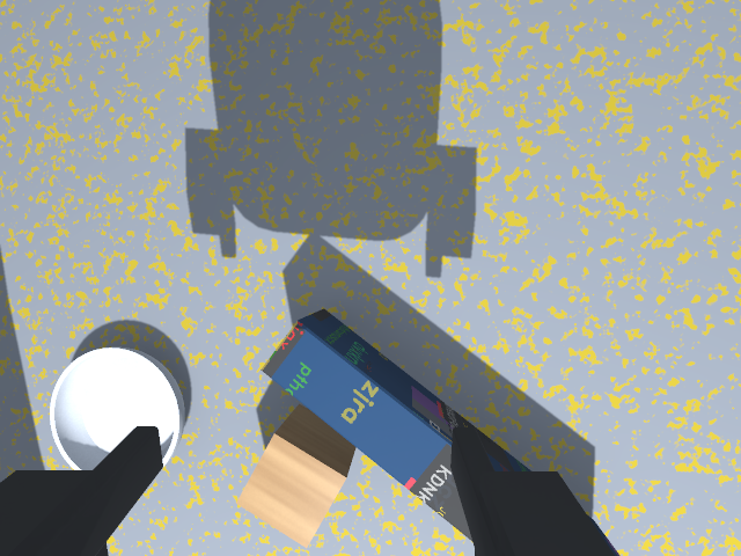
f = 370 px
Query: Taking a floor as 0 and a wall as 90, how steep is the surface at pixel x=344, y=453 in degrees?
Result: 90
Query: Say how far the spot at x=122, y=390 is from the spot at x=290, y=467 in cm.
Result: 10
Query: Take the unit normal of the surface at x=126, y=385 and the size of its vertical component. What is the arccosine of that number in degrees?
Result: 0
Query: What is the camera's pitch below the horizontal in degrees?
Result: 84
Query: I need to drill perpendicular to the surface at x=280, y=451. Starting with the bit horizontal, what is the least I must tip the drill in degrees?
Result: 90
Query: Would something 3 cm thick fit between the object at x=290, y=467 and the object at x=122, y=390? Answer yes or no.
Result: yes
